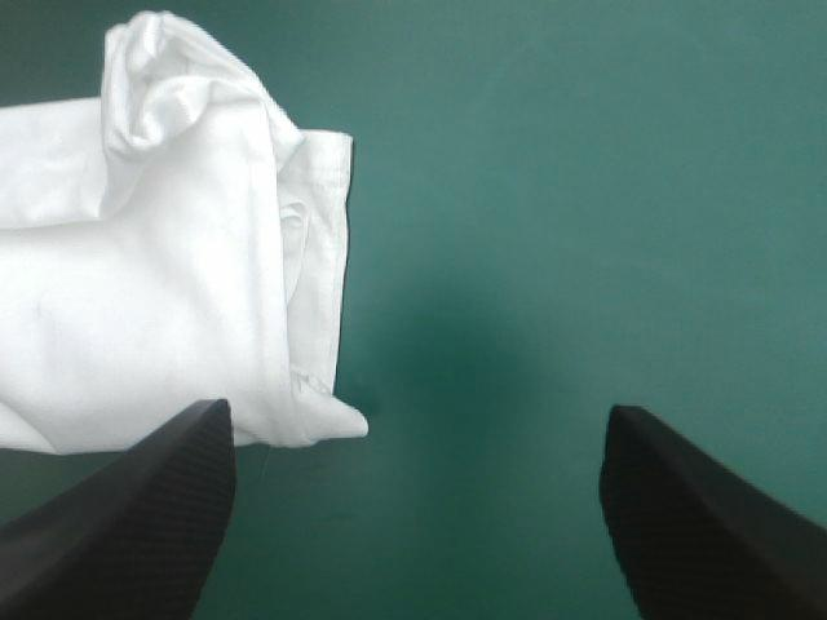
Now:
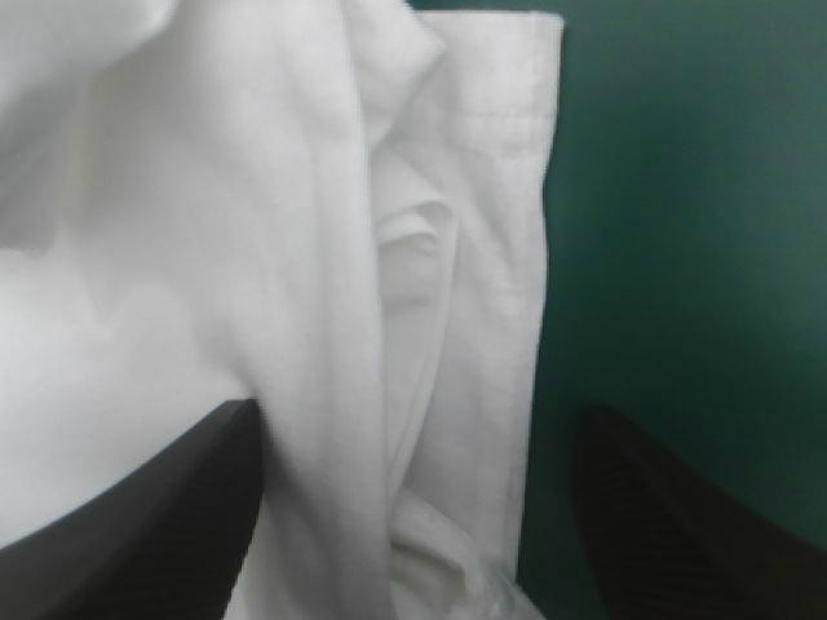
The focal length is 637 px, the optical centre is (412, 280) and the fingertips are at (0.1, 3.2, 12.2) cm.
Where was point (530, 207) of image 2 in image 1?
[340, 209]
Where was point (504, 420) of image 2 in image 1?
[328, 312]
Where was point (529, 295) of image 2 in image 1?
[339, 249]
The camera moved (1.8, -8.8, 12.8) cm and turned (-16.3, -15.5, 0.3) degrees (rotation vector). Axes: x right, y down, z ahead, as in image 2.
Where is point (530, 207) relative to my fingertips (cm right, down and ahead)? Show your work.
In image 1: (340, 209)
Lens distortion: small
With the camera's turn undone = (340, 209) rotated by (16.3, 15.5, -0.3) degrees = (515, 12)
Disparity in y = 12 − 207 = -195 px
Pixels from centre = 12 − 280 = -268 px
Depth = (focal length × move down − pixels from centre × move ahead) ÷ disparity = (637 × (-8.8) − (-268) × 12.8) ÷ (-195) = (-5605.6 − (-3430.4)) ÷ (-195) = -2175.2 ÷ (-195) = 11.2 cm
Right of the camera = (x − centre x) × depth ÷ focal length = (530 − 412) × 11.2 ÷ 637 = 2.1 cm
Down from the camera = (y − centre y) × depth ÷ focal length = (207 − 280) × 11.2 ÷ 637 = -1.3 cm
Offset = (right, down, depth) − fingertips = (2.1, -1.3, 11.2) − (0.1, 3.2, 12.2) = (2.0, -4.5, -1.0) cm
Between the fingers? no
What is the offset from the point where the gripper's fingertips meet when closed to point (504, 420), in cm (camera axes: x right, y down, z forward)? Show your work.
In image 1: (328, 312)
Lens distortion: small
With the camera's turn undone = (328, 312) rotated by (16.3, 15.5, -0.3) degrees = (502, 127)
Disparity in y = 127 − 420 = -293 px
Pixels from centre = 127 − 280 = -153 px
Depth = (focal length × move down − pixels from centre × move ahead) ÷ disparity = (637 × (-8.8) − (-153) × 12.8) ÷ (-293) = (-5605.6 − (-1958.4)) ÷ (-293) = -3647.2 ÷ (-293) = 12.4 cm
Right of the camera = (x − centre x) × depth ÷ focal length = (504 − 412) × 12.4 ÷ 637 = 1.8 cm
Down from the camera = (y − centre y) × depth ÷ focal length = (420 − 280) × 12.4 ÷ 637 = 2.7 cm
Offset = (right, down, depth) − fingertips = (1.8, 2.7, 12.4) − (0.1, 3.2, 12.2) = (1.7, -0.5, 0.2) cm
Between the fingers? yes
